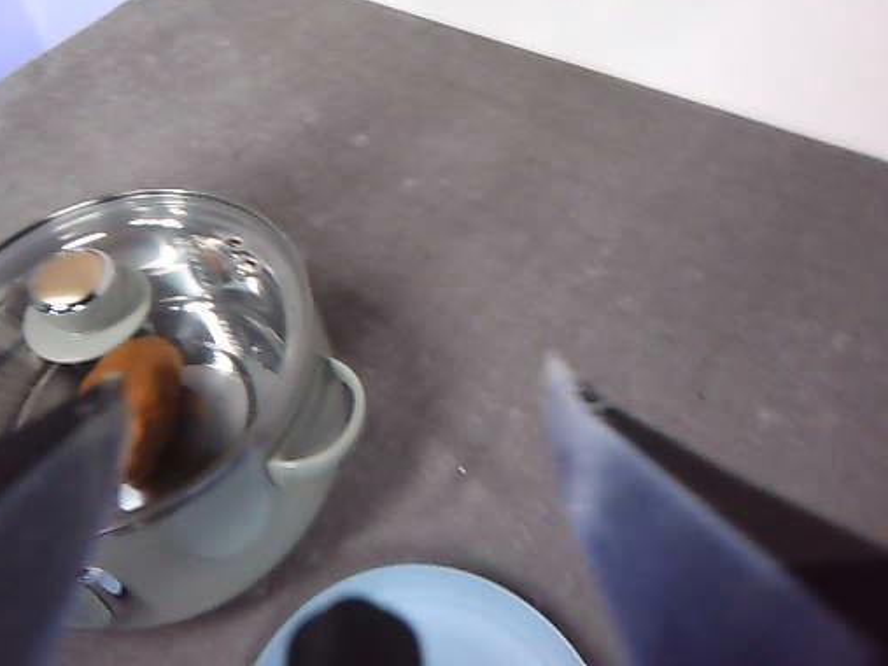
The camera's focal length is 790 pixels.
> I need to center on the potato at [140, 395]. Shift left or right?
left
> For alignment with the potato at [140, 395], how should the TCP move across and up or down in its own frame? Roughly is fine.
5 in to the left and 7 in down
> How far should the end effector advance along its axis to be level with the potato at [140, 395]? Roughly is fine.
12 in
